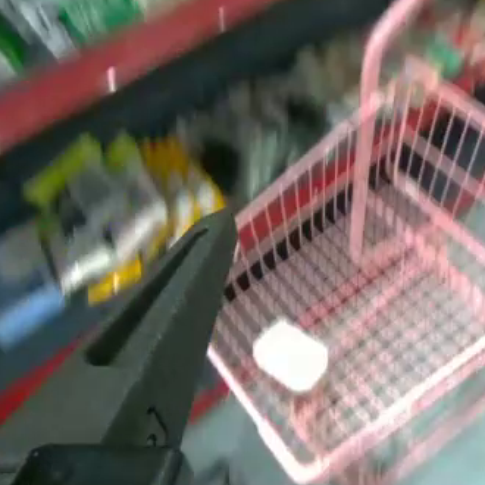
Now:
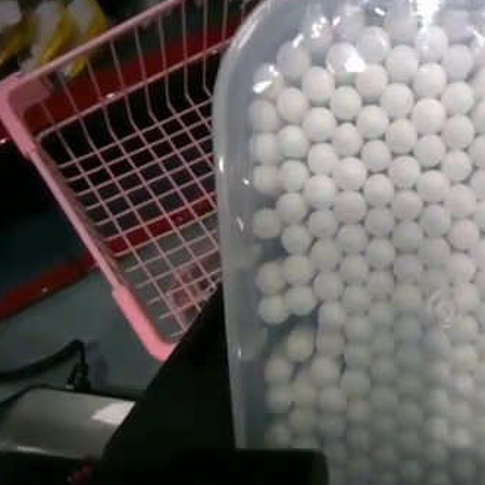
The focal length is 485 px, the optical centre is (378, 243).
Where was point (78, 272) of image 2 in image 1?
[216, 398]
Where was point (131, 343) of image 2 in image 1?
[264, 457]
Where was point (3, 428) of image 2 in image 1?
out of view
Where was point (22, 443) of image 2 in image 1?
out of view
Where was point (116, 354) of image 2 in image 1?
[253, 469]
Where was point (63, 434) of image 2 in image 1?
out of view
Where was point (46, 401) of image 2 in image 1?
out of view
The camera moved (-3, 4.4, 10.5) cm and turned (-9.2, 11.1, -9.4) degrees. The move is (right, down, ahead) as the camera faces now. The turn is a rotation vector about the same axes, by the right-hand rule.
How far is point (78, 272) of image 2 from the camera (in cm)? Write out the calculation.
Same point in image 1: (216, 398)
Lens distortion: small
Without the rotation = (216, 398) rotated by (9.2, -11.1, 9.4) degrees = (92, 288)
Shift in y = 288 - 272 = 16 px
Pixels from centre = 288 - 243 = 45 px
Depth = (focal length · move down - pixels from centre · move ahead) / shift = (485 · 4.4 - 45 · 10.5) / 16 = (2134 - 472.5) / 16 = 1661.5 / 16 = 103.8 cm
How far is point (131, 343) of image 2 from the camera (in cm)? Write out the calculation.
Same point in image 1: (264, 457)
Lens distortion: small
Without the rotation = (264, 457) rotated by (9.2, -11.1, 9.4) degrees = (140, 352)
Shift in x = 140 - 131 = 9 px, too small to triangulate
Depth by eye ≈ 104.8 cm
